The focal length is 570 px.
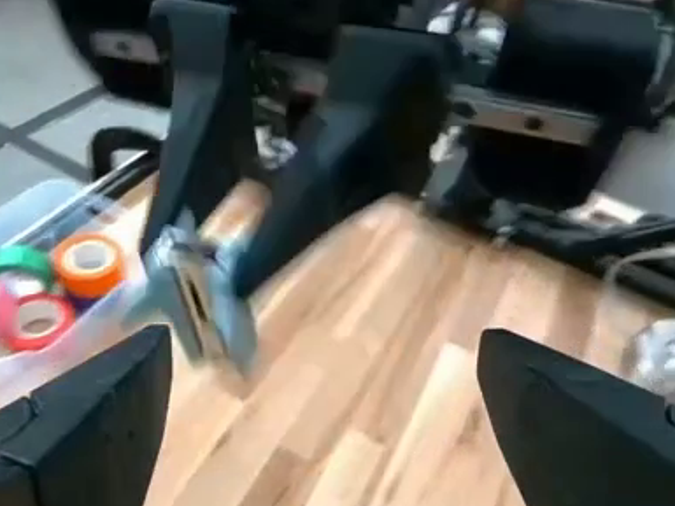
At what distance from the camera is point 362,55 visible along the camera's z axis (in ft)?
0.53

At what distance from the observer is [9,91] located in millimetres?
2315

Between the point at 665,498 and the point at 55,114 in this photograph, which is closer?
the point at 665,498

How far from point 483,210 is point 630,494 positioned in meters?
0.71

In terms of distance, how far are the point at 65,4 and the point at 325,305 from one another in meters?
0.45

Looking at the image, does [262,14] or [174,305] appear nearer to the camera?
[174,305]

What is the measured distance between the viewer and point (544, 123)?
0.17 metres

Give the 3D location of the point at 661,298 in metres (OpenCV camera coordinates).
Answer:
(0.388, 0.056, 0.726)

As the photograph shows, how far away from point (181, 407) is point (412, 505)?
212 mm

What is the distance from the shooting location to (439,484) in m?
0.49

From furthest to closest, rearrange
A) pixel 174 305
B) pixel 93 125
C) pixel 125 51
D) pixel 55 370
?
pixel 93 125 > pixel 55 370 > pixel 125 51 > pixel 174 305

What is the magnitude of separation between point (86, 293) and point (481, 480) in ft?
1.28

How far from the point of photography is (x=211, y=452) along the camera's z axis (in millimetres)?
464

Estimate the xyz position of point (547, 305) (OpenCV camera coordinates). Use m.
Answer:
(0.243, 0.062, 0.691)

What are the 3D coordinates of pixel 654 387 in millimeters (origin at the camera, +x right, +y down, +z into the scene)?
(313, 135, 595)

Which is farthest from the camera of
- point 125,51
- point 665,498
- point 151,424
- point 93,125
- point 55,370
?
point 93,125

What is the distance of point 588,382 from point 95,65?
0.664 feet

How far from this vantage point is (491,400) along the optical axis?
104 millimetres

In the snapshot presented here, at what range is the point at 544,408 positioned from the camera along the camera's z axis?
3.45 inches

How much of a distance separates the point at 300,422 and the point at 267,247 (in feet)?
1.27

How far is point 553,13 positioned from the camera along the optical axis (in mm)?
163

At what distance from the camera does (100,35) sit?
201 mm

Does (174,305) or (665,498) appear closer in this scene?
(665,498)
